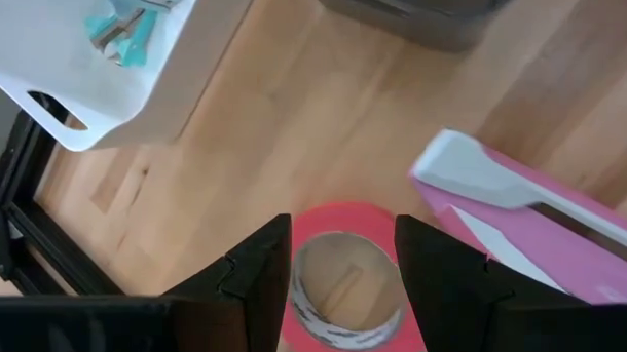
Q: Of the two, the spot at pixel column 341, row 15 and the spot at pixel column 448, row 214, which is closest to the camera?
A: Looks like the spot at pixel column 448, row 214.
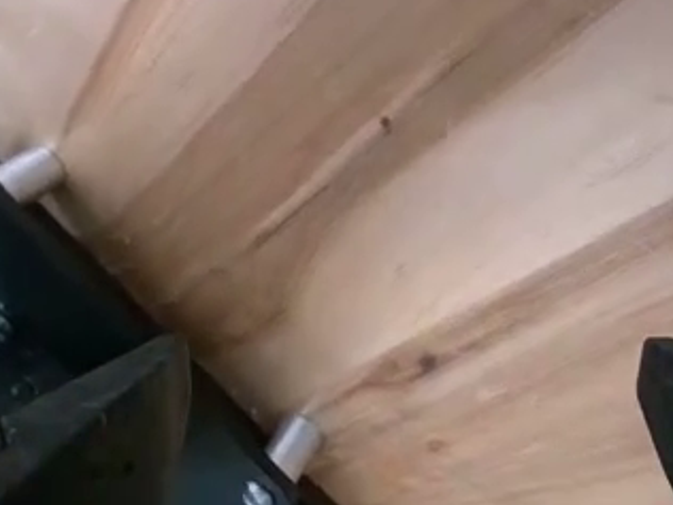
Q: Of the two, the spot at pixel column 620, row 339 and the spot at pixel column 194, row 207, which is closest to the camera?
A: Looks like the spot at pixel column 620, row 339.
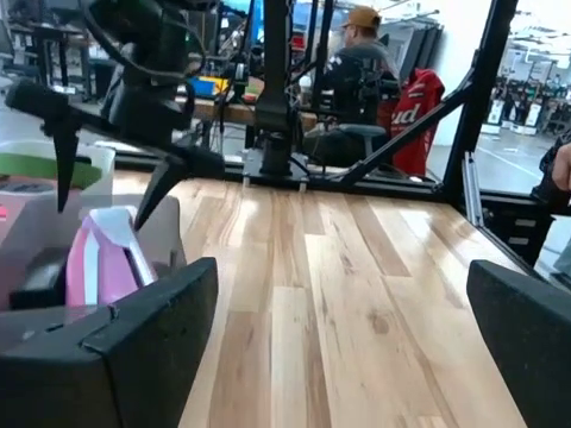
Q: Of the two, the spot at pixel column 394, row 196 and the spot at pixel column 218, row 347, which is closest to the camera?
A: Looks like the spot at pixel column 218, row 347.
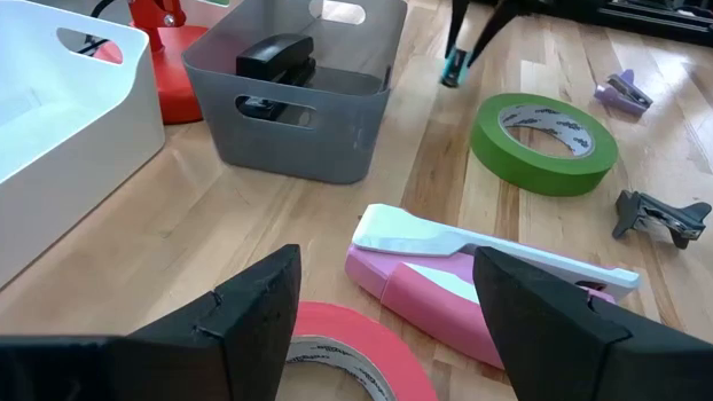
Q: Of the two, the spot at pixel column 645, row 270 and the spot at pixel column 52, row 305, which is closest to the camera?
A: Looks like the spot at pixel column 52, row 305.
